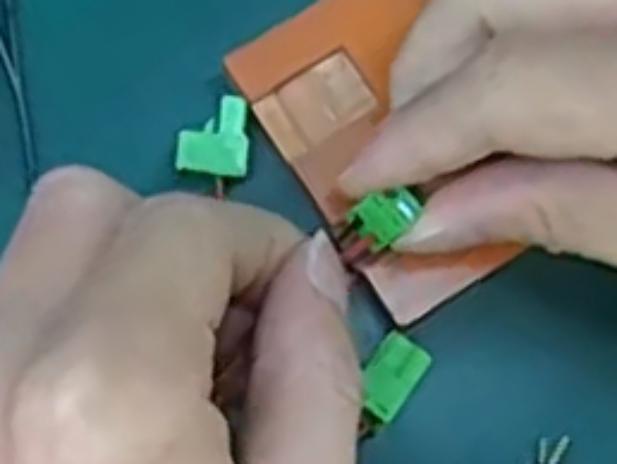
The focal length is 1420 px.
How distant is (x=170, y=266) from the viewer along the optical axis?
0.796 ft

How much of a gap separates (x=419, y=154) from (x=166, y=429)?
8.9cm

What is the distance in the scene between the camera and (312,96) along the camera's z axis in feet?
1.054

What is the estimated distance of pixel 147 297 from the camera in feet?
0.771

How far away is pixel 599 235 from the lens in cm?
28.4

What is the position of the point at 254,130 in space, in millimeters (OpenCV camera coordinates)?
(-12, -23, 320)

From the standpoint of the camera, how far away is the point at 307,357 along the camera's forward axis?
26.5 cm

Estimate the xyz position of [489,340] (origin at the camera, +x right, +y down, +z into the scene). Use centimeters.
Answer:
(4.2, 2.5, 33.7)

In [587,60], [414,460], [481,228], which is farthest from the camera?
[414,460]

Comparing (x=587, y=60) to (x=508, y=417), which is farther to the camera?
(x=508, y=417)

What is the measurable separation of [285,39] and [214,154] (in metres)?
0.032

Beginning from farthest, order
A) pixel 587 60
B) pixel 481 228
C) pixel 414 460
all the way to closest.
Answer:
1. pixel 414 460
2. pixel 481 228
3. pixel 587 60

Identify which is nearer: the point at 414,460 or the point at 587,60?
the point at 587,60

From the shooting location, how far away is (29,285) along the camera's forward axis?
247 mm

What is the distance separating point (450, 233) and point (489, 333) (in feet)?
0.166

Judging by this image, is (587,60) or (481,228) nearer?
(587,60)

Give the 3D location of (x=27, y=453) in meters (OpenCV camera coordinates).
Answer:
(-0.043, 0.034, 0.219)

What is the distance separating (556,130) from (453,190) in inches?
1.50

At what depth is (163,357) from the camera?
0.748 ft

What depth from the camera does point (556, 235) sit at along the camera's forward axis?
0.287m

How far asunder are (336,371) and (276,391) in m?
0.013

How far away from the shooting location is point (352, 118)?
0.321 m
